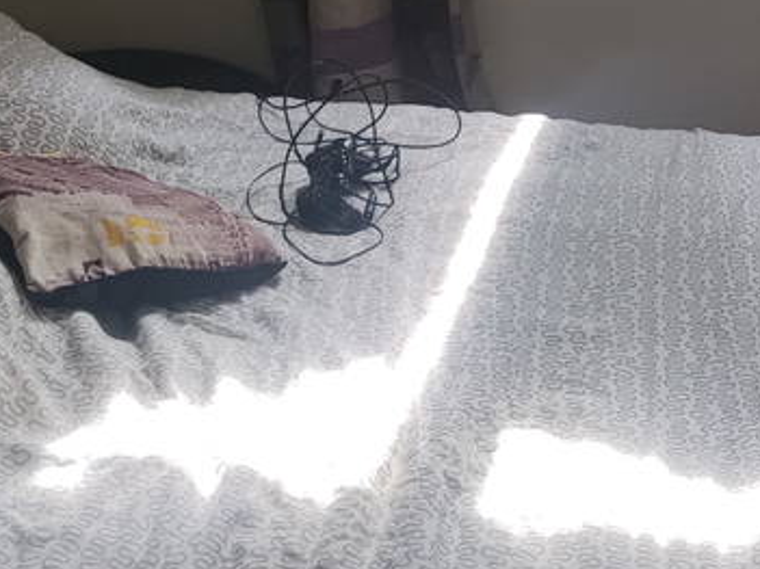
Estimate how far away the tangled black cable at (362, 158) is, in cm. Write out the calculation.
Opposite edges: (258, 124), (464, 124)
Real size: about 29.3 cm
Apparent size = 464 - 258 = 206 px
Focal length: about 1710 px
Depth = focal length * real size / apparent size = 1710 * 29.3 / 206 = 243.2 cm
